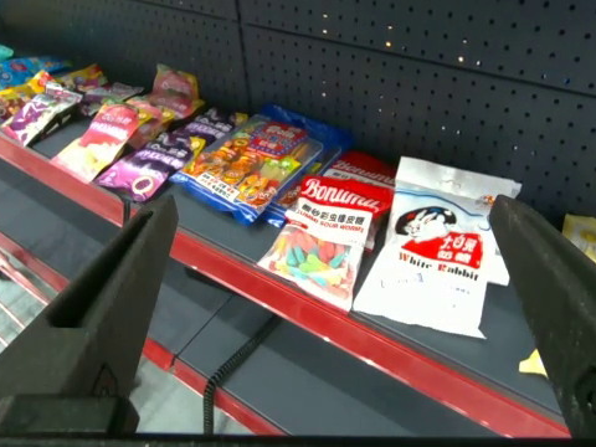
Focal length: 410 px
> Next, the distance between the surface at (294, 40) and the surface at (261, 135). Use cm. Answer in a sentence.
I get 15.5 cm.
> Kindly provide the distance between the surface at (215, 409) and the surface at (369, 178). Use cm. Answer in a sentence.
The distance is about 59.1 cm.
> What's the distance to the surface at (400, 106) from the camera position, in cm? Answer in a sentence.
I'd say 60.4 cm.
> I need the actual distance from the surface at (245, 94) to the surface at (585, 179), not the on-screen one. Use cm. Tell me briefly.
Somewhere around 55.4 cm.
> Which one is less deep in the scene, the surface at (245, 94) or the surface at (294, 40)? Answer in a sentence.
The surface at (294, 40) is closest.
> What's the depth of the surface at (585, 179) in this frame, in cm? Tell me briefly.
52.7 cm.
